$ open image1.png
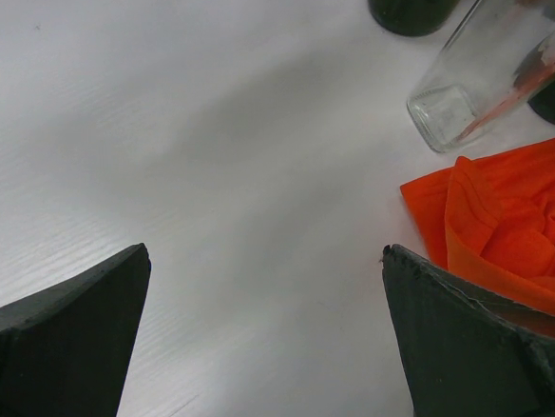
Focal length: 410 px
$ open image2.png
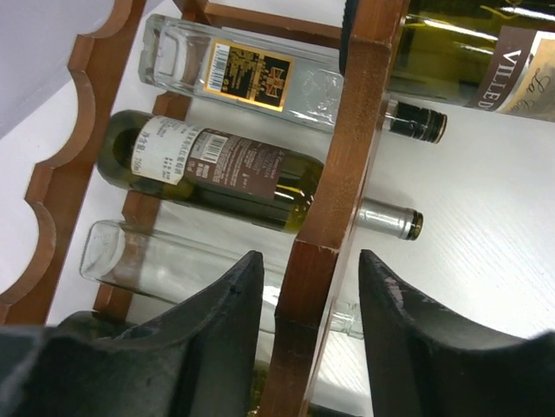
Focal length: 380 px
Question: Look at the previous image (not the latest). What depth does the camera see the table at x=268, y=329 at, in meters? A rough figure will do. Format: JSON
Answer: {"answer_m": 0.27}

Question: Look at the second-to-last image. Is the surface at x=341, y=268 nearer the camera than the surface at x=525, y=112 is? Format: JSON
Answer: {"answer": true}

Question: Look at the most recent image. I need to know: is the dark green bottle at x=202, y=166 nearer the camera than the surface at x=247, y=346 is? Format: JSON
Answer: {"answer": false}

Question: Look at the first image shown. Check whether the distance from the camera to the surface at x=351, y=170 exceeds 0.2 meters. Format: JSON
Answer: {"answer": true}

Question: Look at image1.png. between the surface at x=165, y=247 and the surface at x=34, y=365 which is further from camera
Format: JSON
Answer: {"answer": "surface at x=165, y=247"}

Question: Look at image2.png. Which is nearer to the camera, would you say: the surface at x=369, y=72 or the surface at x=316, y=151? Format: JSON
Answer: {"answer": "surface at x=369, y=72"}

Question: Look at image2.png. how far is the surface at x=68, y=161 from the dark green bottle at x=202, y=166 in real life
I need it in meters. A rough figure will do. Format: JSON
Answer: {"answer_m": 0.09}

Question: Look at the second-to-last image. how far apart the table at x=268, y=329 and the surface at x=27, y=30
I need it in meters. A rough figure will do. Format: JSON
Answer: {"answer_m": 0.29}

